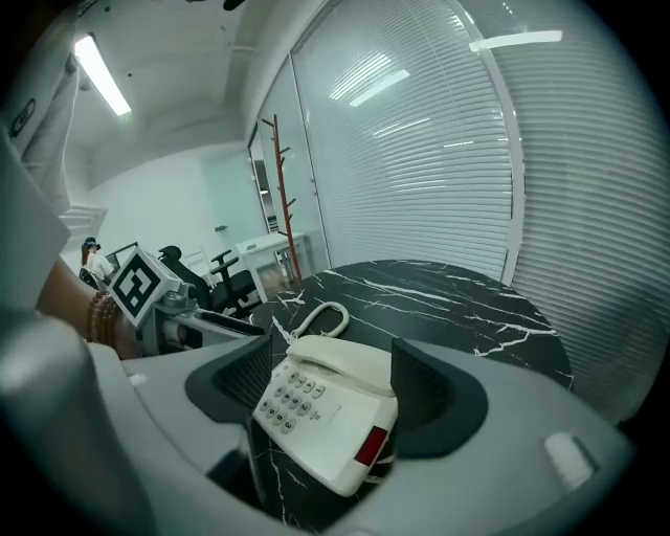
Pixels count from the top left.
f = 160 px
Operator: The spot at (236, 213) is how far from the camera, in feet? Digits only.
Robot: 8.2
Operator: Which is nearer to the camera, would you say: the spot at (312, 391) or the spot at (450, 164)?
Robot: spot at (312, 391)
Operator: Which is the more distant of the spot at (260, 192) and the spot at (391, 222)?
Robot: spot at (260, 192)
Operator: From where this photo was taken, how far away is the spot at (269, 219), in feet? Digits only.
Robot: 9.4
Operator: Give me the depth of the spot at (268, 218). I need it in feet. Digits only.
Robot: 9.4
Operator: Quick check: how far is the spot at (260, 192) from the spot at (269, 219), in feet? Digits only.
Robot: 1.8
